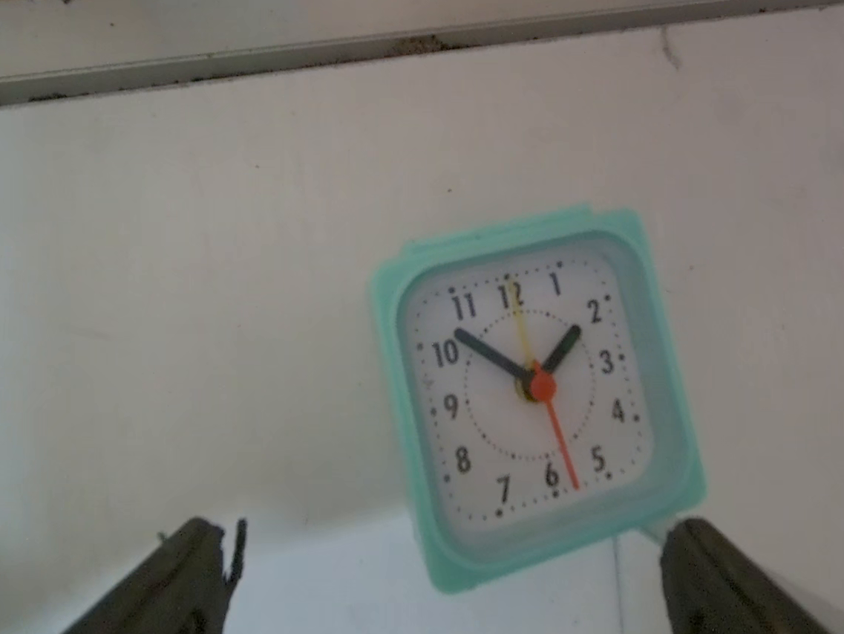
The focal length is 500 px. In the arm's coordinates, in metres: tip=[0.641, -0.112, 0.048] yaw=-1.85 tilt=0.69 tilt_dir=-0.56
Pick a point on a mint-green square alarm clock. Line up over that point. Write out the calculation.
Mint-green square alarm clock: pixel (522, 324)
Spot straight below the gripper: (446, 540)
Gap right in the image ≈ 0.025 m
Gap up in the image ≈ 0.041 m
Image right, in the arm's axes = (cos(yaw), sin(yaw)) = (cos(-1.85), sin(-1.85)) = (-0.276, -0.961)
Image up, in the arm's axes = (-sin(yaw), cos(yaw)) = (0.961, -0.276)
Move = gap right × image right + gap up × image up = 0.025 × (-0.276, -0.961) + 0.041 × (0.961, -0.276) = (0.033, -0.035) m
Goal = tip + move = (0.641, -0.112) + (0.033, -0.035) = (0.674, -0.147) m
Distance to move = √(0.033² + (-0.035)²) = 0.048 m
Already lined up (within 0.02 m)? 0.048 ≥ 0.02, so no
